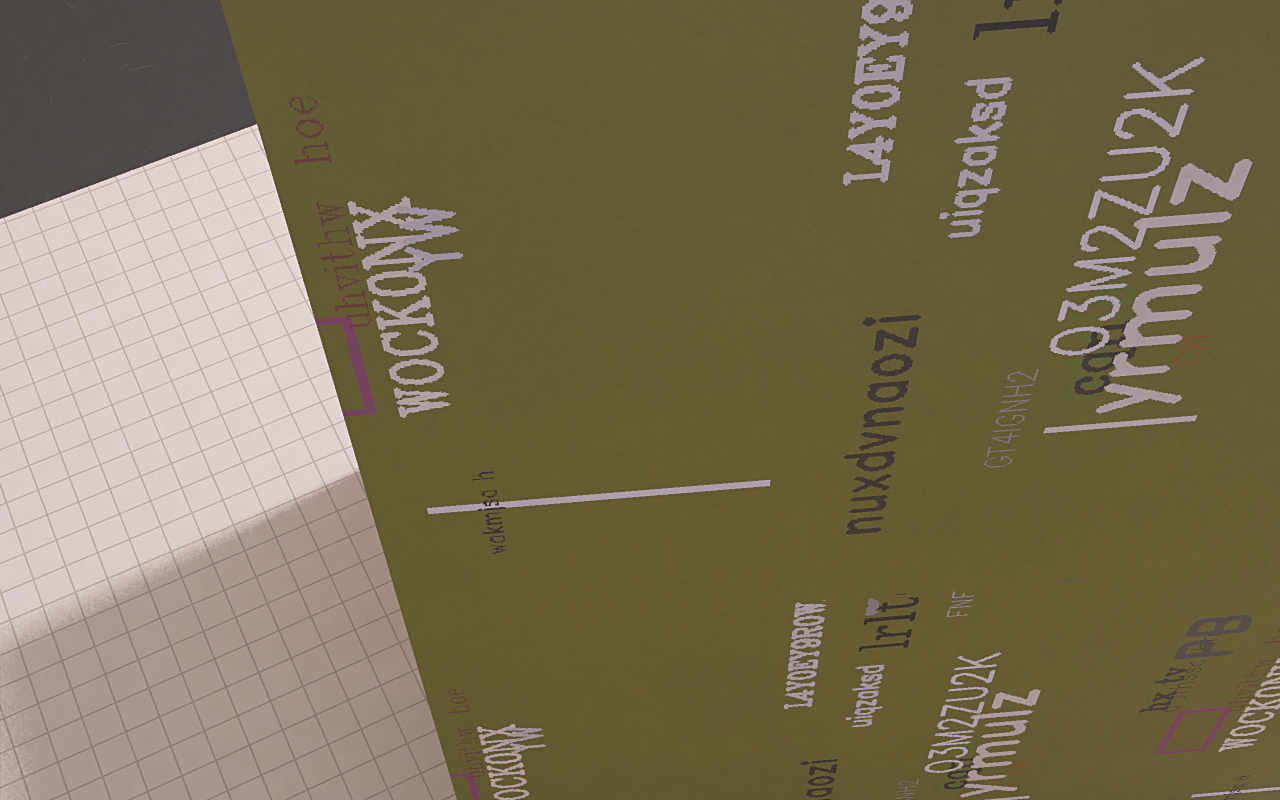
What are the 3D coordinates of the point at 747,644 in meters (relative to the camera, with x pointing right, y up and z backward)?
(0.018, -0.041, -0.296)

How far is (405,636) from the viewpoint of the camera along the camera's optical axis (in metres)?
0.43

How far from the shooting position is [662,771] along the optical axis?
0.34m

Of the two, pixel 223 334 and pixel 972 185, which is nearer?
pixel 972 185

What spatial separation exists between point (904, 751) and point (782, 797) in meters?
0.03

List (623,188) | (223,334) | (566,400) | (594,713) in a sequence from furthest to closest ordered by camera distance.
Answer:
(223,334) > (594,713) > (566,400) > (623,188)

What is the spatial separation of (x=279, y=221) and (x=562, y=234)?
0.32 metres

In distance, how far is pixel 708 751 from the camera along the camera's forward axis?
33.3 centimetres

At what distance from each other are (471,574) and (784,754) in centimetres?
9.7

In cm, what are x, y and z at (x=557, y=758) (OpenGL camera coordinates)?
(-1.5, -6.7, -33.0)

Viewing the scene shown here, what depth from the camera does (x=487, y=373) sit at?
0.735 feet

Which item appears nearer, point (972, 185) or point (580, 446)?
point (972, 185)

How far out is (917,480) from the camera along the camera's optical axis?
25.5cm

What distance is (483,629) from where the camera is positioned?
28.3 centimetres

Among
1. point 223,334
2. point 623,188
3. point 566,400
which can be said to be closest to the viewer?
point 623,188

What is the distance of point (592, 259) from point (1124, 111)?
0.203 feet

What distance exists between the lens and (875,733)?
333mm

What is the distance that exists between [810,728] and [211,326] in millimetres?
234

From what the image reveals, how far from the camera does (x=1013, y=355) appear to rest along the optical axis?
231mm

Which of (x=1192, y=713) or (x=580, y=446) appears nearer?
(x=580, y=446)

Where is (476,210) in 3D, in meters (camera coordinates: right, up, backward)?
(-0.018, 0.021, -0.198)

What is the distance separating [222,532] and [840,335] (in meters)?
0.27

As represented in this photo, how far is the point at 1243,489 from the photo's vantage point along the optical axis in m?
0.27
